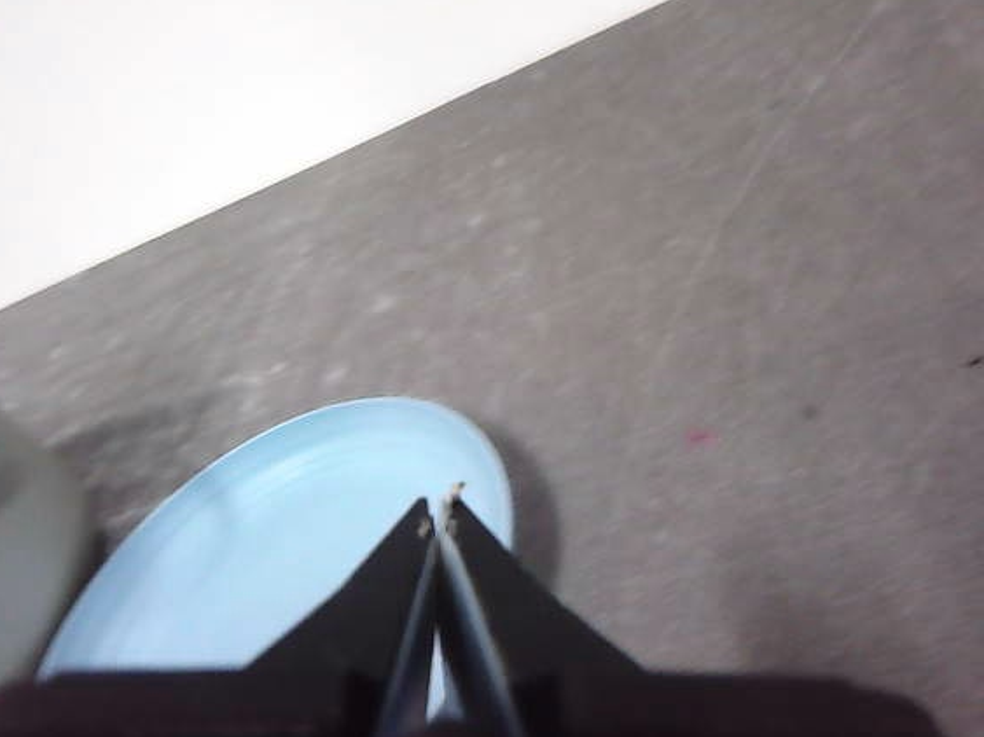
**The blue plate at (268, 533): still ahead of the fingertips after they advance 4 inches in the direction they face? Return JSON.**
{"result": true}

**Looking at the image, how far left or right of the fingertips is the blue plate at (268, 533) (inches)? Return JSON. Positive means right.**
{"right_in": -3.0}

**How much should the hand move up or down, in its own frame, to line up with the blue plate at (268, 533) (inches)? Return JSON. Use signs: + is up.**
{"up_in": -5.0}

